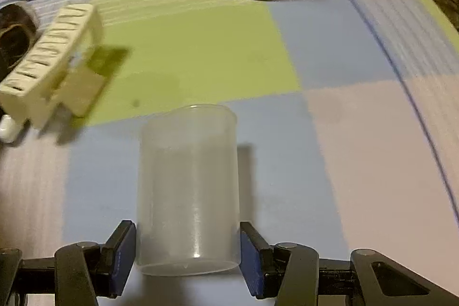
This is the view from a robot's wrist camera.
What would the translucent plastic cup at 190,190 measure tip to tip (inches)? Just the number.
2.6

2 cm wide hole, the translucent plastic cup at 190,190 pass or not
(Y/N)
N

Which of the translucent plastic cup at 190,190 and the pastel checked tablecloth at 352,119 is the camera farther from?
pastel checked tablecloth

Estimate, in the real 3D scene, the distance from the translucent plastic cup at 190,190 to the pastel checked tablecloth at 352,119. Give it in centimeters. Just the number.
12.4

